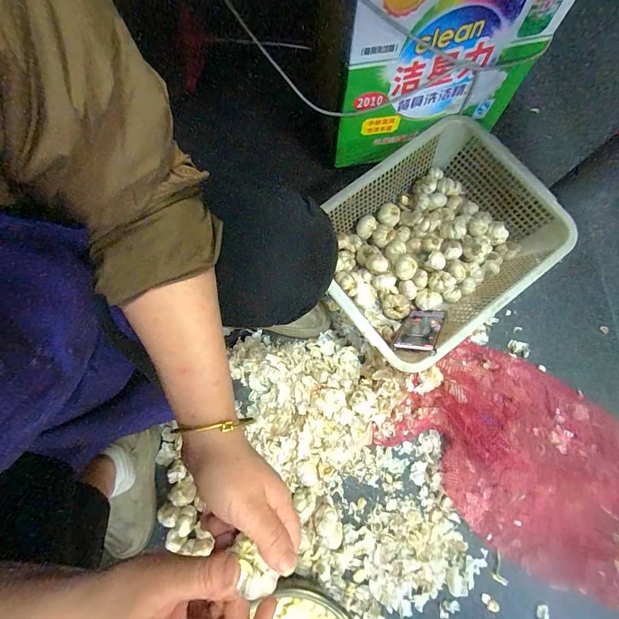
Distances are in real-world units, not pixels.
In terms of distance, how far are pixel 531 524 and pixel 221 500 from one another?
0.716 metres

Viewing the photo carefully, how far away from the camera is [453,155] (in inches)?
28.06

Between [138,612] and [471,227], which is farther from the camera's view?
[471,227]

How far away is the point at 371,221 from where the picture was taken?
2.352 ft

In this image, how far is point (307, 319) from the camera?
66.4 cm

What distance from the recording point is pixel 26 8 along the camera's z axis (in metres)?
0.123

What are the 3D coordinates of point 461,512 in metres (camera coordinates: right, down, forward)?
(0.307, 0.408, 0.627)

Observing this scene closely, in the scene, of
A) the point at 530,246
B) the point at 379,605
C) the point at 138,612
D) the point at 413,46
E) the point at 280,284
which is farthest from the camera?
the point at 530,246

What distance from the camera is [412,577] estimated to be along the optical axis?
610 millimetres

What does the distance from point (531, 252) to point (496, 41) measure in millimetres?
403

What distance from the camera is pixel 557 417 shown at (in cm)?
66.5

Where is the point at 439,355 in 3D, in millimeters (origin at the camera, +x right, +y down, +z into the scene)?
(236, 83, 565)

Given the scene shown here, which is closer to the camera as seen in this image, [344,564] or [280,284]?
[280,284]

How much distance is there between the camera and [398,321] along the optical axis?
0.692 metres

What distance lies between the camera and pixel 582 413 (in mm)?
660

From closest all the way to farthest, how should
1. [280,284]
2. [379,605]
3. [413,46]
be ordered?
[280,284]
[413,46]
[379,605]

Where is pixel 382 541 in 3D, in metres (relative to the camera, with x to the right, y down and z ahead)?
(0.148, 0.467, 0.626)

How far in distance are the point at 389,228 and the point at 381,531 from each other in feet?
2.117

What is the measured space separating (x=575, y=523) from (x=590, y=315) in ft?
1.450

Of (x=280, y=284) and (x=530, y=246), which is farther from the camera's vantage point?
(x=530, y=246)

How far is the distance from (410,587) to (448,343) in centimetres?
49.0

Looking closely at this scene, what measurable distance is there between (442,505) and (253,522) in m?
0.579

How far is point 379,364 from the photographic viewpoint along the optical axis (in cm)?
68.1
